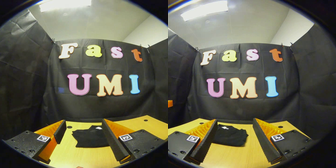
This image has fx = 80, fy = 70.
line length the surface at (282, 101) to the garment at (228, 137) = 80.2 cm
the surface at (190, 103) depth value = 87.2 cm
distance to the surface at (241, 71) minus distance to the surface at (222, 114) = 16.2 cm
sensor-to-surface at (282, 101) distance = 94.2 cm
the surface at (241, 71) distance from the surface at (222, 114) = 70.5 cm
